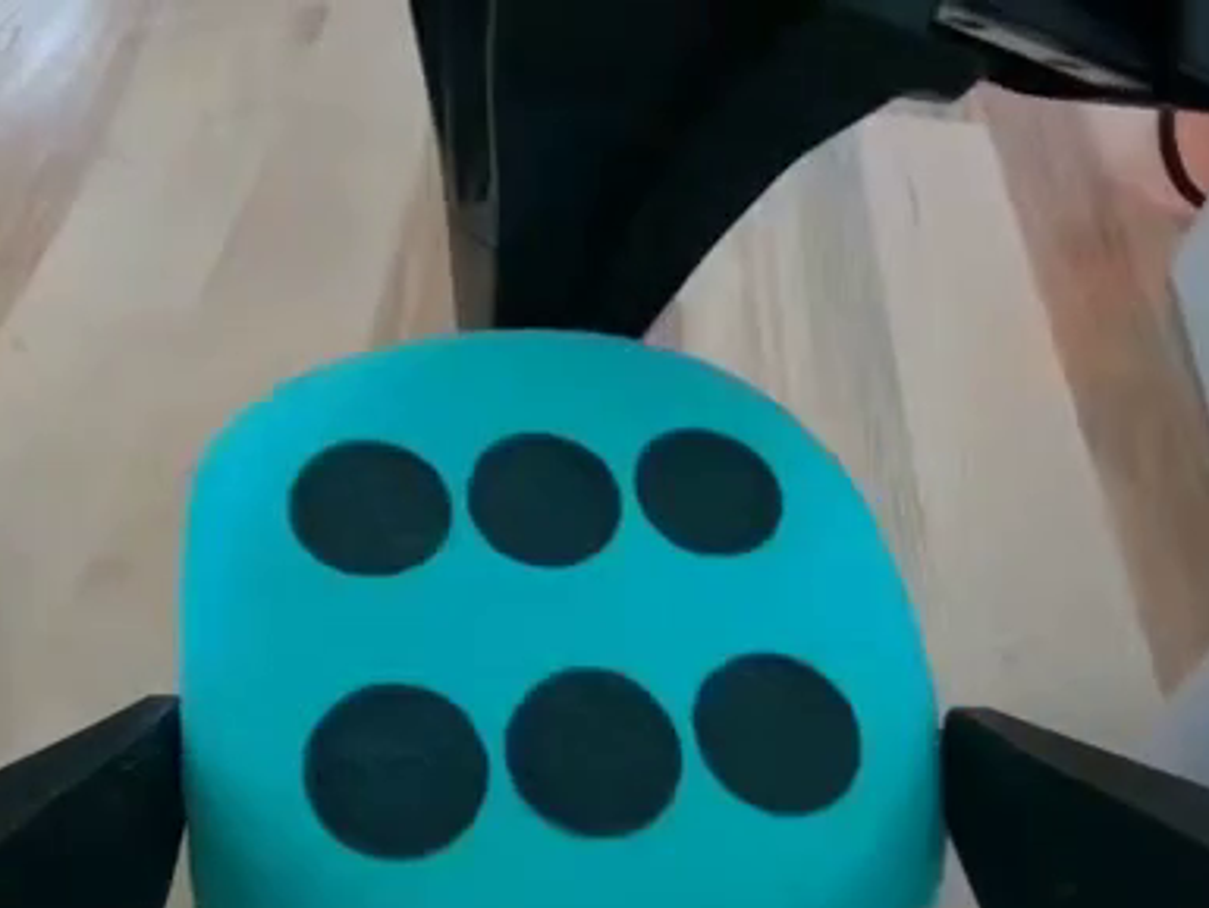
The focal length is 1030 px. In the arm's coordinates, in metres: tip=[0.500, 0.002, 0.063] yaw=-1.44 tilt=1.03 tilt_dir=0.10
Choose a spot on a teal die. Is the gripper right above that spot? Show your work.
Teal die: at (560, 702)
Where the gripper would land: (575, 743)
Offset right in the image ≈ -0.003 m
Offset up in the image ≈ -0.002 m
Image right, in the arm's axes = (cos(yaw), sin(yaw)) = (cos(-1.44), sin(-1.44)) = (0.130, -0.991)
Image up, in the arm's axes = (-sin(yaw), cos(yaw)) = (0.991, 0.130)
Move = offset right × image right + offset up × image up = -0.003 × (0.130, -0.991) + (-0.002) × (0.991, 0.130) = (-0.002, 0.003) m
Target = tip + move = (0.500, 0.002) + (-0.002, 0.003) = (0.498, 0.005) m
Distance to move = √((-0.002)² + 0.003²) = 0.004 m
Lined up (within 0.02 m)? 0.004 < 0.02, so yes
